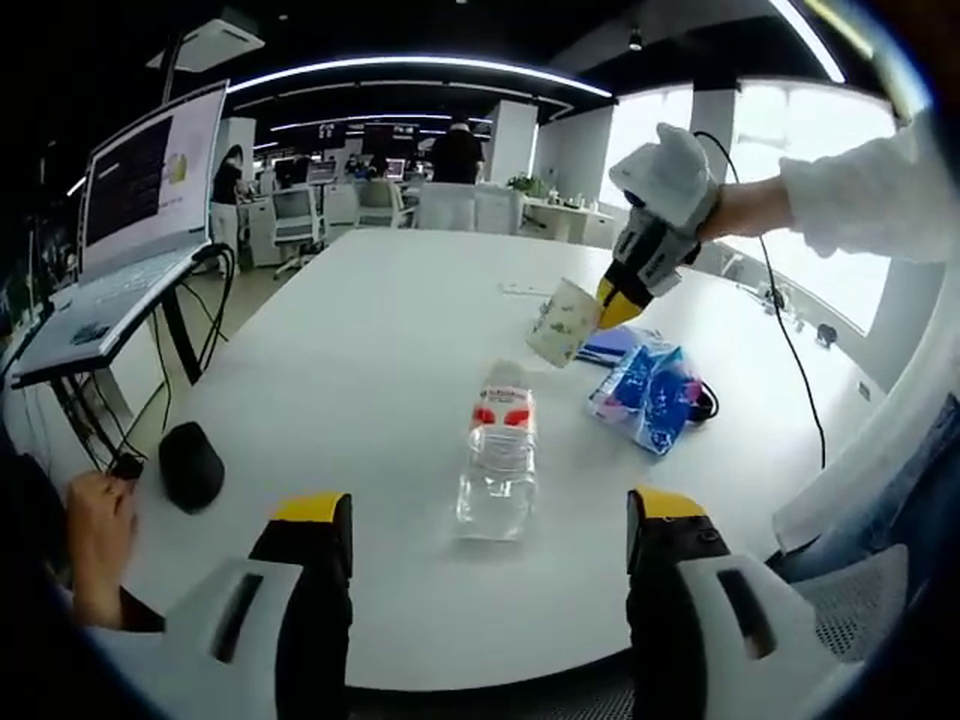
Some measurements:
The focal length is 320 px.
A rope from the camera is just long enough to reach the plastic bottle at [498, 480]. Would it reach the blue tissue pack too?
no
Suppose a depth sensor's output is colored so far things are bright and near things are dark. Which of the plastic bottle at [498, 480] or the blue tissue pack shows up brighter?
the blue tissue pack
In a Cartesian frame with y pointing up over the image, would subtracting the y of the cream paper cup from the y of the plastic bottle at [498, 480] give a negative or positive number?
negative
Which thirds line would the blue tissue pack have to cross the centre of the frame to reach: right or left?
left
